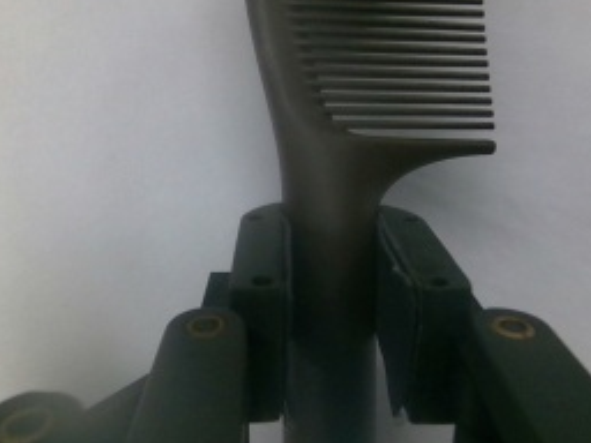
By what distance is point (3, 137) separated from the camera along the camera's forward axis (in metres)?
0.15

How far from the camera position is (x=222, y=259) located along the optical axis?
0.14 meters

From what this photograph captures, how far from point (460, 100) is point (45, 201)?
0.12 m

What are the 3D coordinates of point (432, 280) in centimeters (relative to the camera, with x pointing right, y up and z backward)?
(2.1, -0.9, -7.7)

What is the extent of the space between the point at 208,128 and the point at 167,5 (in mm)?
42

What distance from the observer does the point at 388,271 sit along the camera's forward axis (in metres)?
0.09

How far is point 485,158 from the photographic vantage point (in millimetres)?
136

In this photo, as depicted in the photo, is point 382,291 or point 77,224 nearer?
point 382,291

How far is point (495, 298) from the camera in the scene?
5.13 inches

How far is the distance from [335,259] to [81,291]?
0.277ft

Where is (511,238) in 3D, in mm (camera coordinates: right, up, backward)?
(56, -4, -132)

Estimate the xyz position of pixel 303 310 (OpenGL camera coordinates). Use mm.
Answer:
(1, -17, -94)

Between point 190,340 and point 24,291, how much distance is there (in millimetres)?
99

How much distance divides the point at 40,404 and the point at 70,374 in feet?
0.28

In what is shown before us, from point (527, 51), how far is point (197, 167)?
9.7 centimetres

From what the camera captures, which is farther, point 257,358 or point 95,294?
point 95,294

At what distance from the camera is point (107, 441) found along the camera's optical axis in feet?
0.20

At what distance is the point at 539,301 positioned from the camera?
129mm

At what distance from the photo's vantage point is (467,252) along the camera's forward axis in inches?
5.22

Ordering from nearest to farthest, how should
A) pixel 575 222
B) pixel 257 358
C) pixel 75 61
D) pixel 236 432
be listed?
pixel 236 432
pixel 257 358
pixel 575 222
pixel 75 61

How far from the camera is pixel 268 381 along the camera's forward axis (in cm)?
7.7

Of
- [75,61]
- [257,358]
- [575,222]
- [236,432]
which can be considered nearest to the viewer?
[236,432]

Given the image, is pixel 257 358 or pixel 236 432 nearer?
pixel 236 432
